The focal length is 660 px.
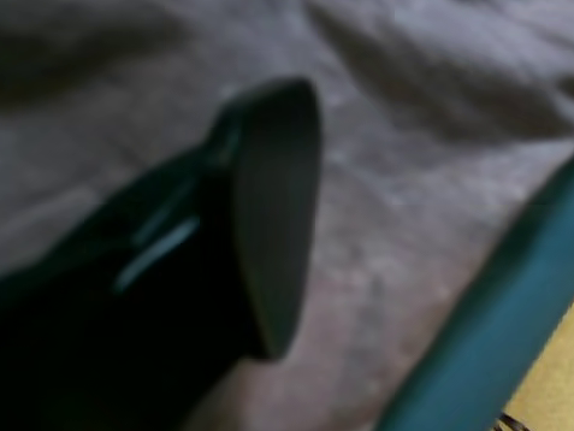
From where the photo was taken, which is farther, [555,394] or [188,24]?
[555,394]

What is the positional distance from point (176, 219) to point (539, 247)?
12.5 cm

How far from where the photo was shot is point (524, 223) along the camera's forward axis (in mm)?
176

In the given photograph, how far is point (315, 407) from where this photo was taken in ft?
0.565

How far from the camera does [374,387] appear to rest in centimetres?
17.3

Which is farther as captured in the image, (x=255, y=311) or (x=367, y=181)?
(x=367, y=181)

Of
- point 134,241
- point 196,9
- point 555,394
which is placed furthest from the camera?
point 555,394

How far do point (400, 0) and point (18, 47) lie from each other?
0.270 ft

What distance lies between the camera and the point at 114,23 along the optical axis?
5.91 inches

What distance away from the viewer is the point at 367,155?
166 millimetres

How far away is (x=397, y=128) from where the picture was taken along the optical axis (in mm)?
166

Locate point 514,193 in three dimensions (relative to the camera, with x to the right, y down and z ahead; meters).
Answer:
(0.061, -0.006, 0.170)

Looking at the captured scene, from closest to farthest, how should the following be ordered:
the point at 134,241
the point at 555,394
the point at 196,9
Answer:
1. the point at 134,241
2. the point at 196,9
3. the point at 555,394

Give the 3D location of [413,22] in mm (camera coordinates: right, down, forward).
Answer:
(31, -48, 161)

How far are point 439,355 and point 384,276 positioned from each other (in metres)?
0.028

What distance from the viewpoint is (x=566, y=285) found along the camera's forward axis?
7.02 inches

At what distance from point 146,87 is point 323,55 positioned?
0.039 metres

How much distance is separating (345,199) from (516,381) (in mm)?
73

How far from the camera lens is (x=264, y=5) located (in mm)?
154

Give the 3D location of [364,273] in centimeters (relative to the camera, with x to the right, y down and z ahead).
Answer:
(2.0, 1.5, 17.0)

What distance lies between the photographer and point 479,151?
0.168 m

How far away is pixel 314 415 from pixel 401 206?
0.057 metres
